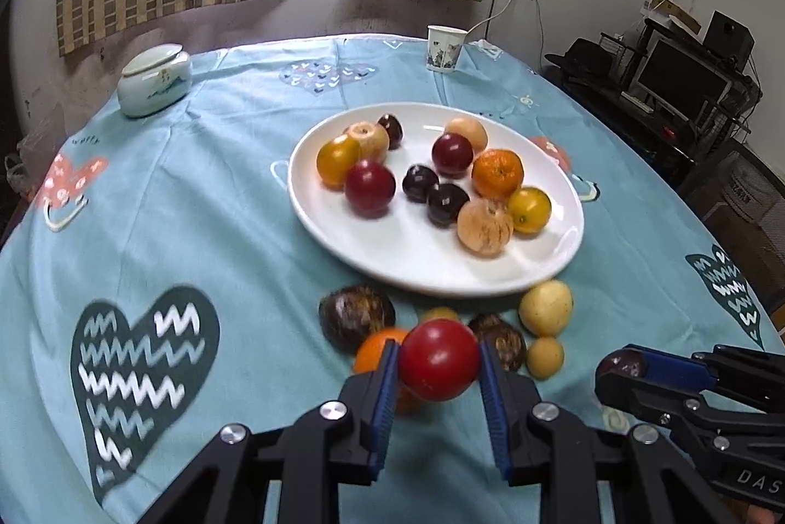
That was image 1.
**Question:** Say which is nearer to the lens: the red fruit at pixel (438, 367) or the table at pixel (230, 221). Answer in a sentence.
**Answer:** In this photo, of the red fruit at pixel (438, 367) and the table at pixel (230, 221), the one closer to the camera is the red fruit.

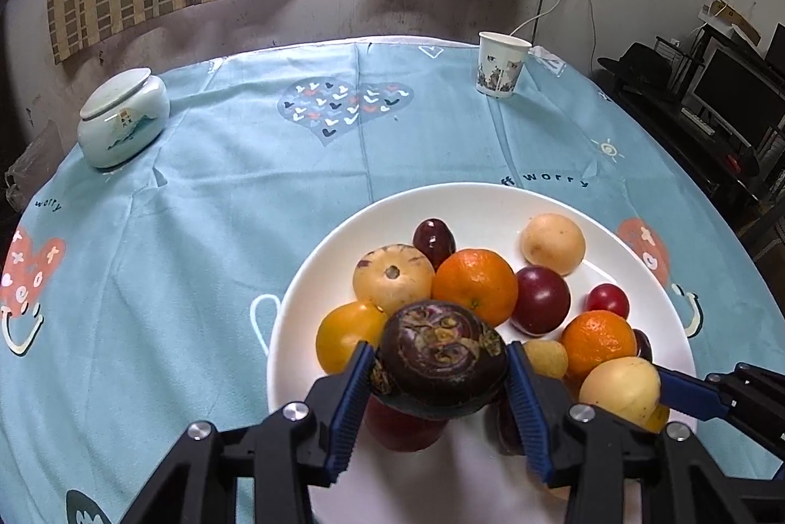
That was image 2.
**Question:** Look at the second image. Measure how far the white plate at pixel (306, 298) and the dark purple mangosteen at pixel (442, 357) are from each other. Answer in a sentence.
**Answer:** The distance of the white plate at pixel (306, 298) from the dark purple mangosteen at pixel (442, 357) is about 10 centimeters.

